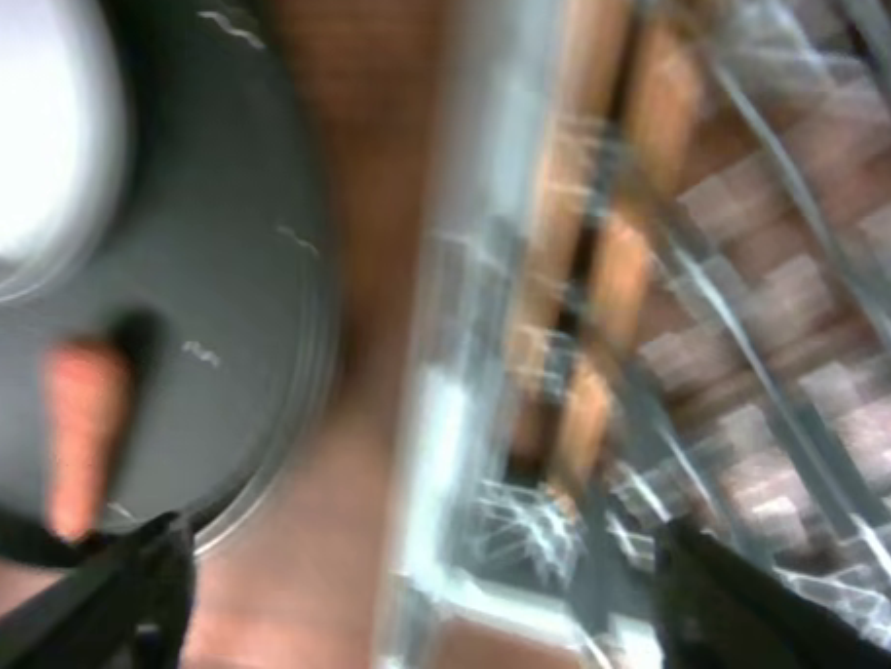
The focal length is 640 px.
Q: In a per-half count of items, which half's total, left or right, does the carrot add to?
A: Left.
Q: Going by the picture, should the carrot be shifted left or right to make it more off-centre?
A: Left.
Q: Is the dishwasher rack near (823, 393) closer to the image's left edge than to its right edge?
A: No.
